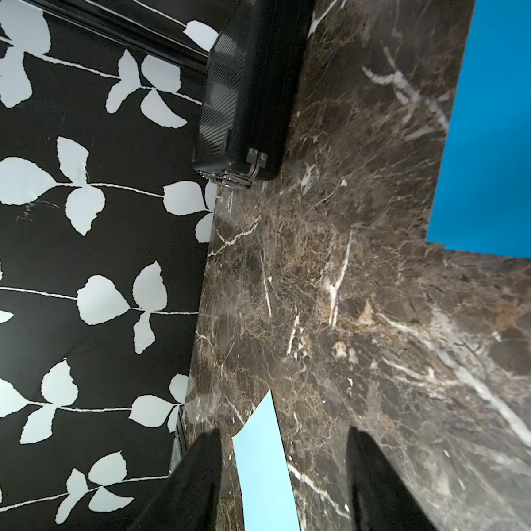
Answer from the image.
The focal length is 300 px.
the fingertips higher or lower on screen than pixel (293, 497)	higher
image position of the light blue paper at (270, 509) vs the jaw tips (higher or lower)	lower
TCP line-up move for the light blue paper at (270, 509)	10 mm left and 227 mm down
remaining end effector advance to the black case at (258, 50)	312 mm
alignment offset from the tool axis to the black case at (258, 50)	25 mm left and 143 mm up
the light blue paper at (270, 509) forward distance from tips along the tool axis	97 mm
